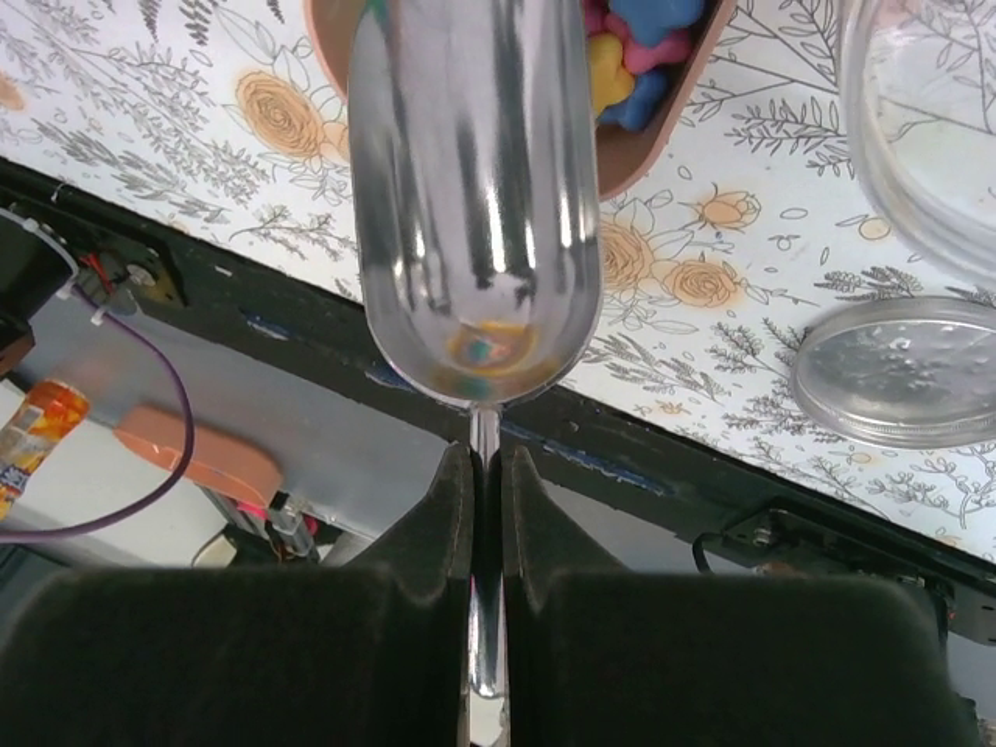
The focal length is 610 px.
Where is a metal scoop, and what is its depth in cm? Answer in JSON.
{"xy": [472, 139], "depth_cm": 10.8}
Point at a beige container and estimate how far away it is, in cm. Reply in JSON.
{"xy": [627, 154], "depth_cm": 17.6}
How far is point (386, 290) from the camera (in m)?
0.121
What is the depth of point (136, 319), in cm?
49.7
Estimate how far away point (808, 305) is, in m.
0.238
